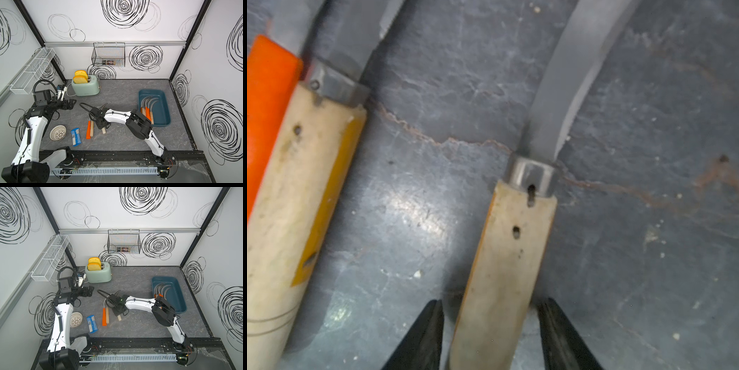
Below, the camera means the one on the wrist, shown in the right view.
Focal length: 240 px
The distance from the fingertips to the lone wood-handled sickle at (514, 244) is 4 centimeters.
